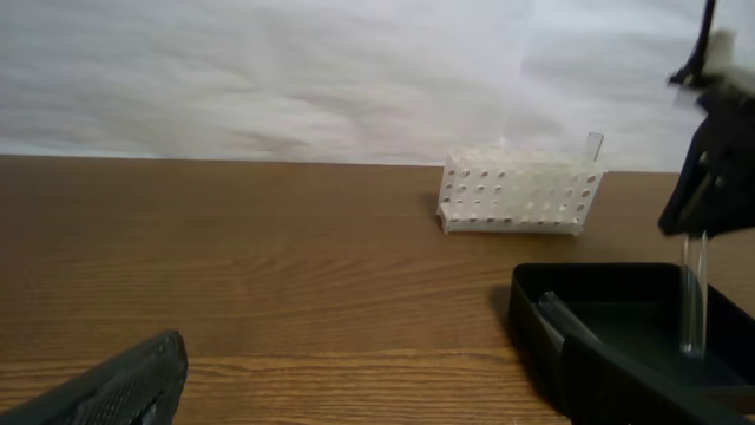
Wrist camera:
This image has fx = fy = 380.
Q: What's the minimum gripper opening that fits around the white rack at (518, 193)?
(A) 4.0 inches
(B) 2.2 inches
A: A
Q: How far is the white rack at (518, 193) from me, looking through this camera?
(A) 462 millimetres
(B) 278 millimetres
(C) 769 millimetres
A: A
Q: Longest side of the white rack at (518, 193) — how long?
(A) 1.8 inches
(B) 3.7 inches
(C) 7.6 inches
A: C
